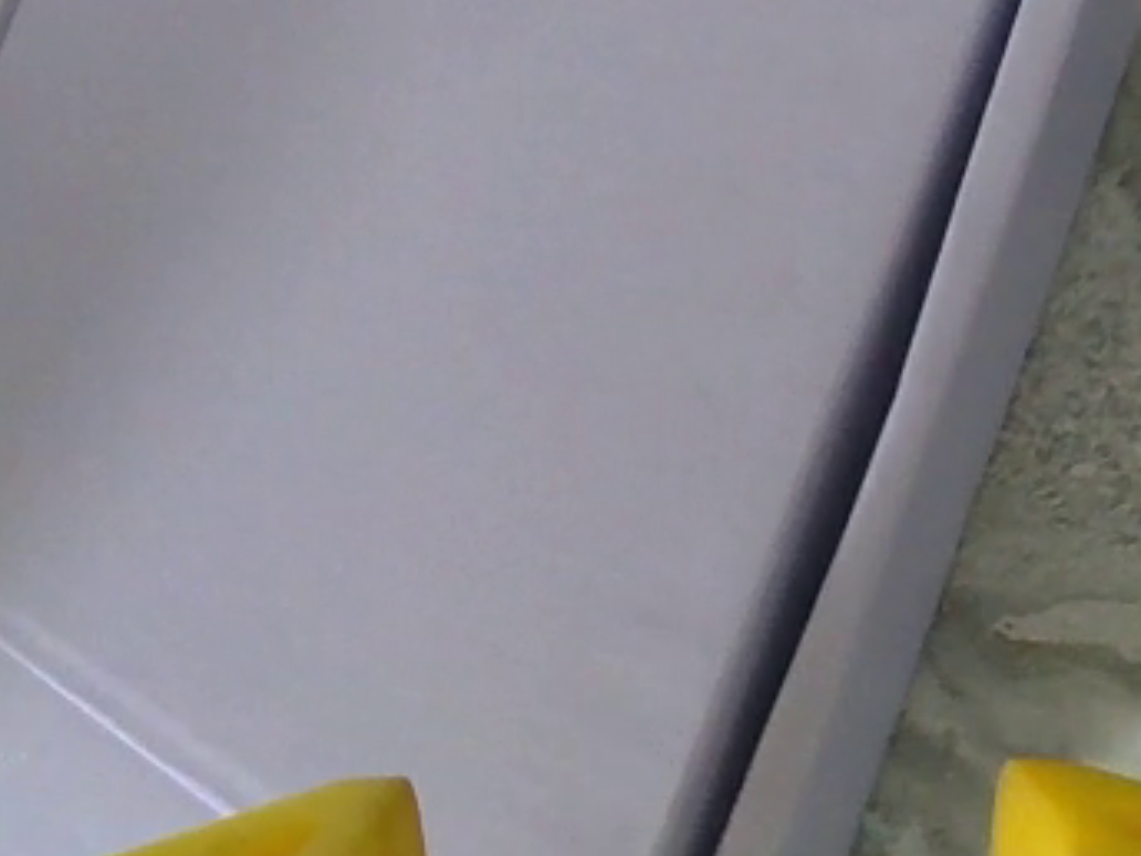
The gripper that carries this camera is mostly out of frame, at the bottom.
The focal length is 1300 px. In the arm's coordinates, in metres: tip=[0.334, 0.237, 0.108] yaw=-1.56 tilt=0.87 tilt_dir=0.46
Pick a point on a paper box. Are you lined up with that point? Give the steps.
Paper box: at (459, 376)
Where the gripper would land if it went straight down: (1027, 799)
Offset right in the picture ~ -0.060 m
Offset up in the picture ~ 0.056 m
Picture right, in the arm's axes = (cos(yaw), sin(yaw)) = (cos(-1.56), sin(-1.56)) = (0.011, -1.000)
Picture up, in the arm's axes = (-sin(yaw), cos(yaw)) = (1.000, 0.011)
Move = offset right * picture right + offset up * picture up = -0.060 * (0.011, -1.000) + 0.056 * (1.000, 0.011) = (0.055, 0.061) m
Target = tip + move = (0.334, 0.237) + (0.055, 0.061) = (0.389, 0.298) m
Distance to move = sqrt(0.055**2 + 0.061**2) = 0.082 m
Lined up (within 0.02 m)? 0.082 >= 0.02, so no
